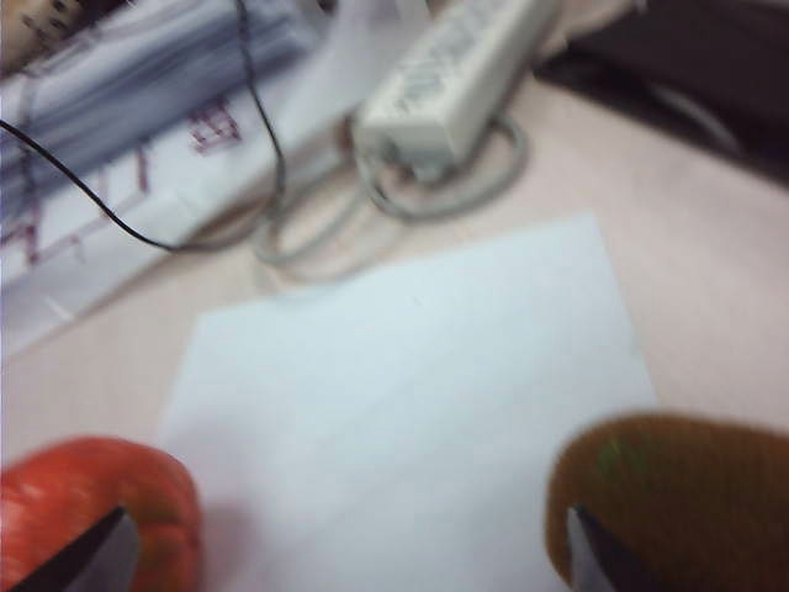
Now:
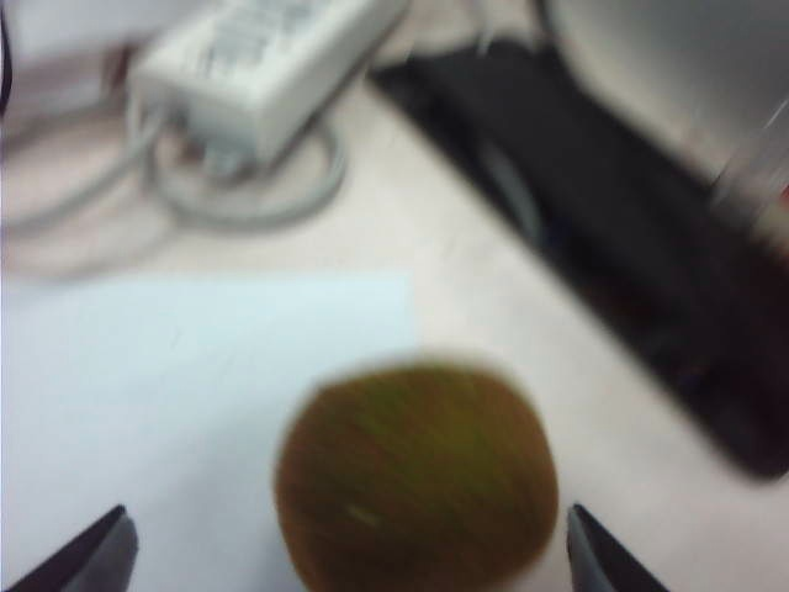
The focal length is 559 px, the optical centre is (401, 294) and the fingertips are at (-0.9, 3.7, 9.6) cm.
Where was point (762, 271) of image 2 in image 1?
out of view
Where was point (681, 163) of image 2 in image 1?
out of view
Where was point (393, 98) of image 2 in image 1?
[560, 79]
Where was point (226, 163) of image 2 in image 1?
[429, 171]
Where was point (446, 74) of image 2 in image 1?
[606, 42]
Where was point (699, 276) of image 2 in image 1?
out of view
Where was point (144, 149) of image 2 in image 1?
[371, 181]
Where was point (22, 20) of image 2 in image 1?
[280, 125]
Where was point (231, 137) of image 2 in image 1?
[431, 153]
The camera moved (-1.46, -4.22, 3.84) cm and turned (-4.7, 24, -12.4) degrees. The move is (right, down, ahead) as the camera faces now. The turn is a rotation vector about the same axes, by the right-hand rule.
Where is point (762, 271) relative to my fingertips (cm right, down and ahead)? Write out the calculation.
Match in image 1: out of view, so can't triangulate
Depth by eye ≈ 22.9 cm
Right of the camera = (x − centre x) × depth / focal length = (762 − 401) × 22.9 / 559 = 14.8 cm
Down from the camera = (y − centre y) × depth / focal length = (271 − 294) × 22.9 / 559 = -0.9 cm
Offset = (right, down, depth) − fingertips = (14.8, -0.9, 22.9) − (-0.9, 3.7, 9.6) = (15.7, -4.6, 13.3) cm
Is that point where the fingertips would close? no
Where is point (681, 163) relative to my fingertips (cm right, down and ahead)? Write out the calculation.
Match in image 1: out of view, so can't triangulate
Depth by eye ≈ 28.0 cm
Right of the camera = (x − centre x) × depth / focal length = (681 − 401) × 28.0 / 559 = 14.0 cm
Down from the camera = (y − centre y) × depth / focal length = (163 − 294) × 28.0 / 559 = -6.6 cm
Offset = (right, down, depth) − fingertips = (14.0, -6.6, 28.0) − (-0.9, 3.7, 9.6) = (14.9, -10.3, 18.4) cm
Is that point where the fingertips would close? no
